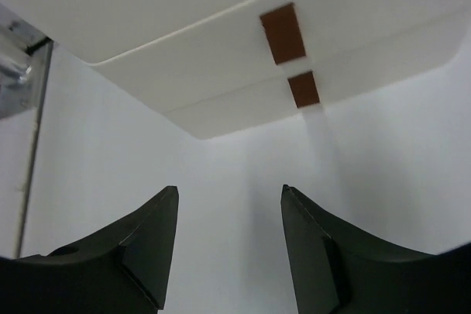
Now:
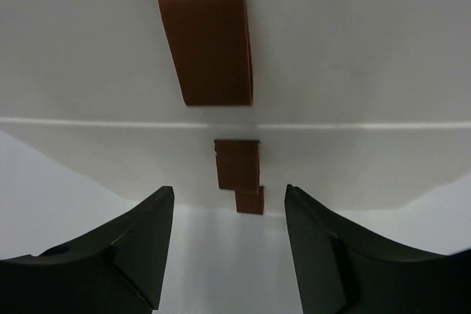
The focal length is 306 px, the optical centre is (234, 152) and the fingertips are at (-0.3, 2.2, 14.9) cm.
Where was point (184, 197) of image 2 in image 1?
[237, 121]
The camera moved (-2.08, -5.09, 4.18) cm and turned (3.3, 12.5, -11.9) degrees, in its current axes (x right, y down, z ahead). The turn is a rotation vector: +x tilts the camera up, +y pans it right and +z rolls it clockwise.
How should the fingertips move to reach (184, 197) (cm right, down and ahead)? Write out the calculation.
Same point in image 1: (237, 121)
Lens distortion: small
Corrected for the turn = (237, 121) rotated by (-3.3, -12.5, 11.9) degrees = (175, 133)
Disparity in y = 133 - 197 = -64 px
Pixels from centre = 133 - 152 = -19 px
Depth = (focal length × move down - pixels from centre × move ahead) / disparity = (306 × (-5.09) - (-19) × 4.18) / (-64) = (-1557.54 - (-79.42)) / (-64) = -1478.12 / (-64) = 23.1 cm
Right of the camera = (x - centre x) × depth / focal length = (184 - 234) × 23.1 / 306 = -3.8 cm
Down from the camera = (y - centre y) × depth / focal length = (197 - 152) × 23.1 / 306 = 3.4 cm
From the fingertips = (right, down, depth) - fingertips = (-3.8, 3.4, 23.1) - (-0.3, 2.2, 14.9) = (-3.5, 1.2, 8.2) cm
Is that point where the fingertips would close? no
